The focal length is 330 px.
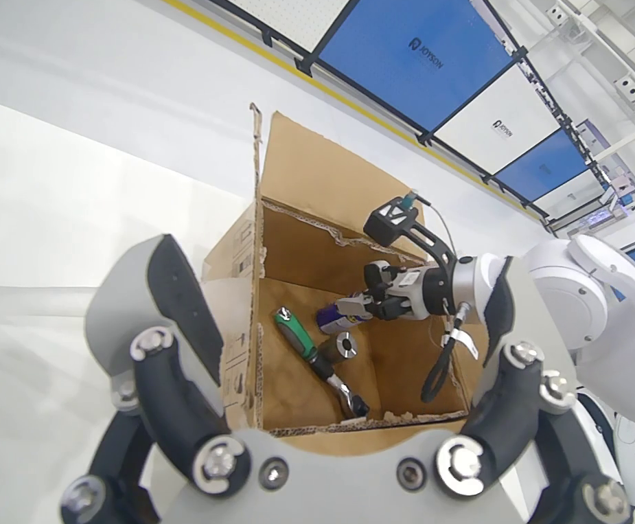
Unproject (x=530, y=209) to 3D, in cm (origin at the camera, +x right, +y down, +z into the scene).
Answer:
(328.4, -80.9, 473.9)

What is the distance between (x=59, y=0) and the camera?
4.295ft

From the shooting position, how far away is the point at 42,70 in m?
1.132

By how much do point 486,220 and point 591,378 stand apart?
3.430 metres

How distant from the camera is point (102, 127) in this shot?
46.45 inches

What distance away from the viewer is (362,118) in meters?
2.574

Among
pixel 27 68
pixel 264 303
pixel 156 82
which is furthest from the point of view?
pixel 156 82

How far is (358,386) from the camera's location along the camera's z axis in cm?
52.0

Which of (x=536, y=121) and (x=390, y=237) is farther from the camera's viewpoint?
(x=536, y=121)

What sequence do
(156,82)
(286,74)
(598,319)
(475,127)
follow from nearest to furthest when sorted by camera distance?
(598,319)
(156,82)
(286,74)
(475,127)

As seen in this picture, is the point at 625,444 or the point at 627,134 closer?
the point at 625,444

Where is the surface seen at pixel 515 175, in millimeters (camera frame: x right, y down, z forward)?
(2499, -1093, 3892)

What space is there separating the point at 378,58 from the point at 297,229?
249.3cm

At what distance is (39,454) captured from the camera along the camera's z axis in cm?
29.1

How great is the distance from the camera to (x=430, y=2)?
200.8 cm

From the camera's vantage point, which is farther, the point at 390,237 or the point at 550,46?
the point at 550,46

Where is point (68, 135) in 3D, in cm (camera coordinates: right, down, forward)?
(-32.7, -16.5, 43.0)

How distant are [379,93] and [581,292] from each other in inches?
110.30

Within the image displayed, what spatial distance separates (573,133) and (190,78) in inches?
154.38

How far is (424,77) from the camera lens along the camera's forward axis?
8.320ft

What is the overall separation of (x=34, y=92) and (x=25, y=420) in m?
1.266

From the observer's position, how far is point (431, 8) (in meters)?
2.047

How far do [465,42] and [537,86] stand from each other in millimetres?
997
